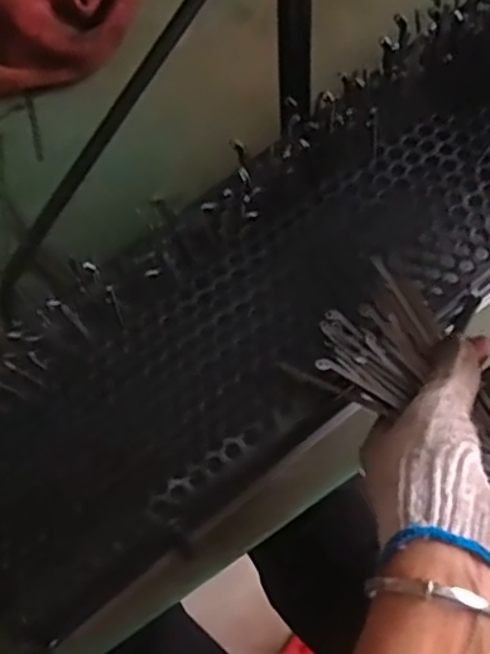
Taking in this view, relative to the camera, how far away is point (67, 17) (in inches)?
22.64

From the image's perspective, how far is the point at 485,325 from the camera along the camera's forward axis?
534 millimetres

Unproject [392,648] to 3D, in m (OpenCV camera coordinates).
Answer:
(0.058, 0.127, 0.292)

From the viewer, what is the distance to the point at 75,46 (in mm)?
576

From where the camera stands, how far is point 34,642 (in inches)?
17.54

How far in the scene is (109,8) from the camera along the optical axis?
22.65 inches

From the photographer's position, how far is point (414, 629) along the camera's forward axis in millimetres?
291

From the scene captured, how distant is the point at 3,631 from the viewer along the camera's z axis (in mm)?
447

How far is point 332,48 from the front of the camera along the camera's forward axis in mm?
626

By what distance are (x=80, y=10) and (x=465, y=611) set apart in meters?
0.48

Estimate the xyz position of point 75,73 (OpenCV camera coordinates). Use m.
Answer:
(-0.124, -0.183, 0.578)

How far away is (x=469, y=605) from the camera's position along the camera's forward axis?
0.961ft

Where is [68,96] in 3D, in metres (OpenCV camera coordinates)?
(-0.129, -0.166, 0.577)
